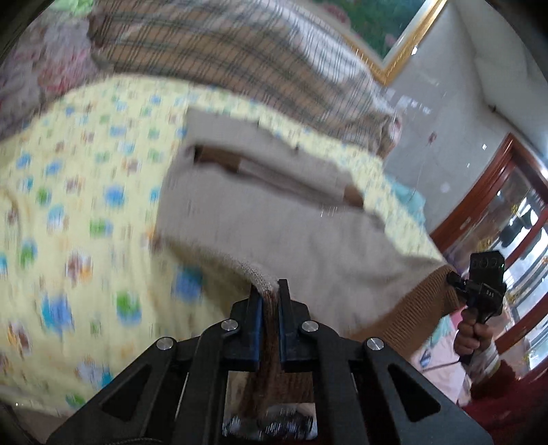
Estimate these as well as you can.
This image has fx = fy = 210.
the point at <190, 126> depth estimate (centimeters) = 38.3
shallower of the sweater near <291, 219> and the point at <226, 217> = point at <226, 217>
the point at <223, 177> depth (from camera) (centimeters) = 32.6
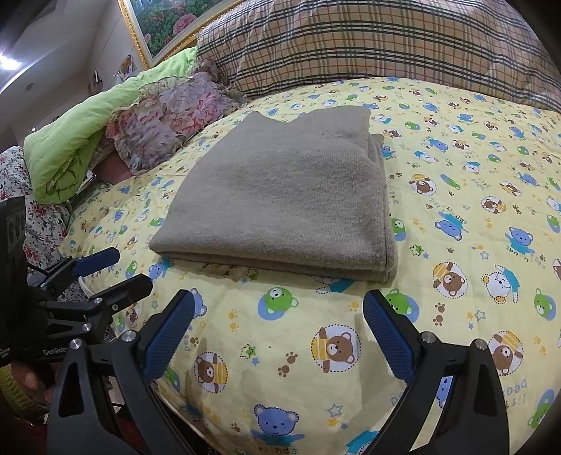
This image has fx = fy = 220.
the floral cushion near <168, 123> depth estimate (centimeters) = 52.2
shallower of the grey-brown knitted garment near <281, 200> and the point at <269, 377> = point at <269, 377>
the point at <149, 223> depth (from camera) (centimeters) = 29.4
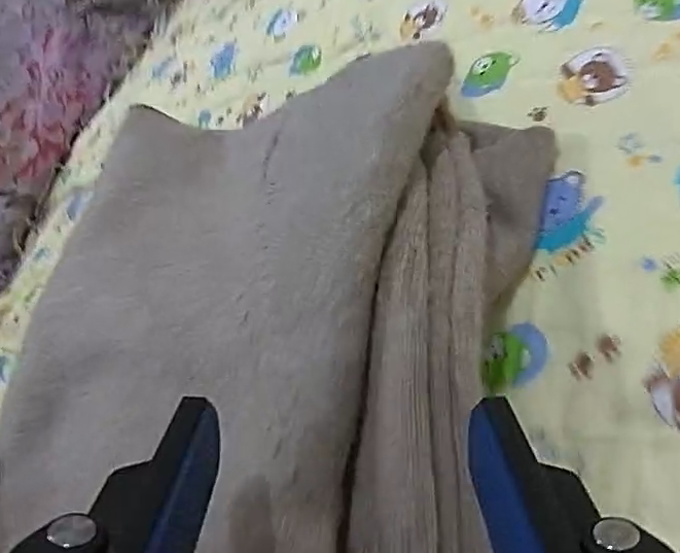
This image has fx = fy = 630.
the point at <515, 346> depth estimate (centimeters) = 19.8
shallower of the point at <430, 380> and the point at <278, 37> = point at <430, 380>
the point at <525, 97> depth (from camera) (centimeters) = 25.0
